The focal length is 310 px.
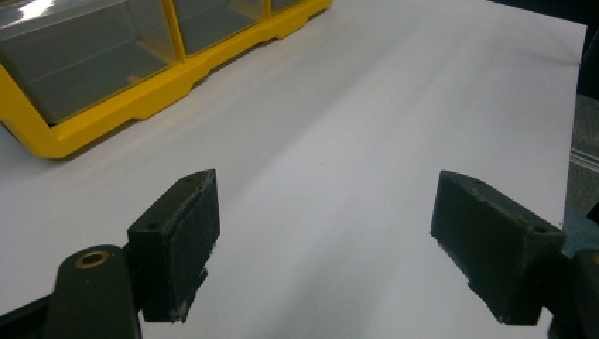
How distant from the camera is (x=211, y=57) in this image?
0.298 metres

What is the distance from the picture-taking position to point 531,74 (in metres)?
0.362

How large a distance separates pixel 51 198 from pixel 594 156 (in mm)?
1597

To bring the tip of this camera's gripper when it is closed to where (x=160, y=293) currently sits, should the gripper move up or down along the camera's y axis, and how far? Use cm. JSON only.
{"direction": "down", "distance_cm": 2.1}

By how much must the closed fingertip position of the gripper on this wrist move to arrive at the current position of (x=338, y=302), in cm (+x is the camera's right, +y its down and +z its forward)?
(1.3, 7.2, 6.9)

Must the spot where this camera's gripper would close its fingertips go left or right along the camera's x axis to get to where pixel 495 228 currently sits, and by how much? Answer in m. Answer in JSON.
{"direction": "right", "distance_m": 0.031}

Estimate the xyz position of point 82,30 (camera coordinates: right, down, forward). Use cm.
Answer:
(-14.6, -9.4, 20.4)

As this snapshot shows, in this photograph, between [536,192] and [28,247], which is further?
[536,192]

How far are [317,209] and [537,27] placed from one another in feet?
1.527

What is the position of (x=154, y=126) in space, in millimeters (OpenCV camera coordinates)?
(-125, -37, 264)

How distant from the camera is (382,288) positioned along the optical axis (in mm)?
190

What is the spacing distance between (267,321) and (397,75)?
284 mm

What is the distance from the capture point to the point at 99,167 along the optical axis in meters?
0.233

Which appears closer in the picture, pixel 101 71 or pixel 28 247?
pixel 28 247

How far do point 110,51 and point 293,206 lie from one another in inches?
7.05

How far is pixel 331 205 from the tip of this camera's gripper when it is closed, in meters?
0.115

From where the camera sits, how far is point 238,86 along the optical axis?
1.008 ft

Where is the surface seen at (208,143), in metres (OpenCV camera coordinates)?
(-0.076, -0.022, 0.256)

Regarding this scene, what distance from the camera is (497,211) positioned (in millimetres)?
62

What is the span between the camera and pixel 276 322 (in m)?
0.173

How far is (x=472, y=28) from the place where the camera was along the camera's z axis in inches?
16.87

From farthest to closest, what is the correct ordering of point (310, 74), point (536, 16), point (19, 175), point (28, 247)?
point (536, 16)
point (310, 74)
point (19, 175)
point (28, 247)

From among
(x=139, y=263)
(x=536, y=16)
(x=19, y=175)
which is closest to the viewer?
(x=139, y=263)

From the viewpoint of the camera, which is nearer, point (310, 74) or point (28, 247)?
point (28, 247)

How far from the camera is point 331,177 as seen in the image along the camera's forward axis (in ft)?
0.797

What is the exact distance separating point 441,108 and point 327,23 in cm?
19.6

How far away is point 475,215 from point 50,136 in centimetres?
26.0
